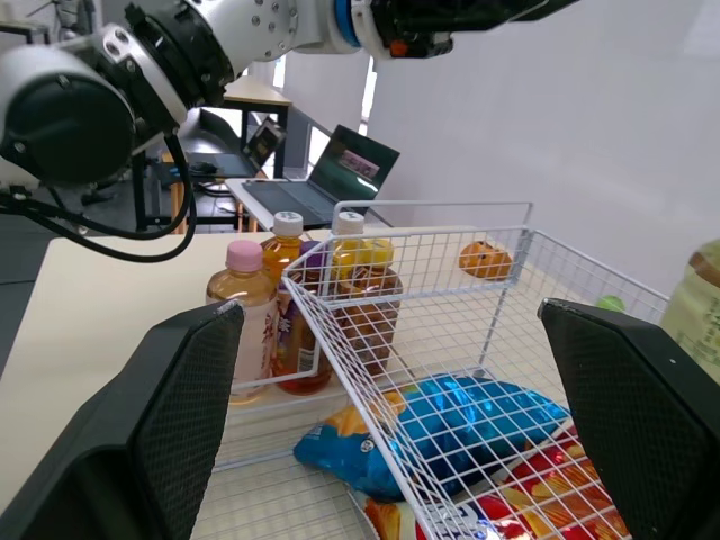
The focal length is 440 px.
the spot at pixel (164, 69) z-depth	10 inches
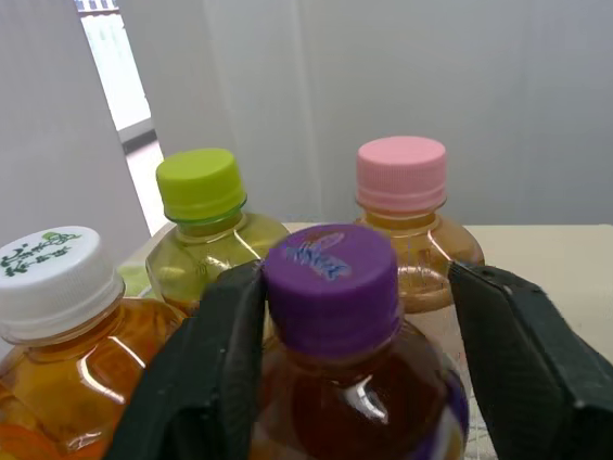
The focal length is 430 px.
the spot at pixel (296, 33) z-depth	30 inches
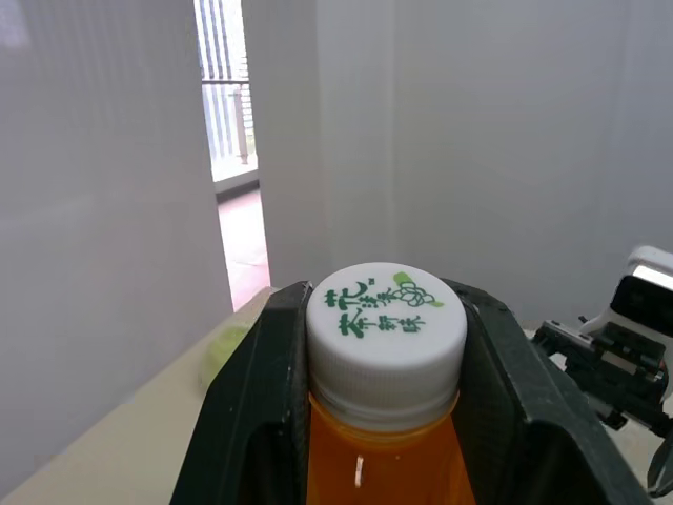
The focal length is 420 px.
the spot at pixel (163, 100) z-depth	32 inches
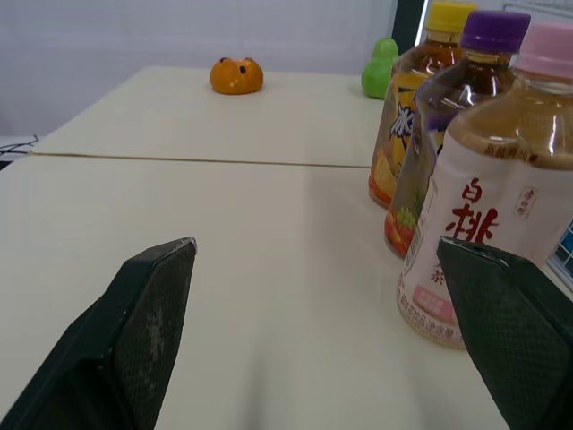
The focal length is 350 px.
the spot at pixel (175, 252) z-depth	3 inches
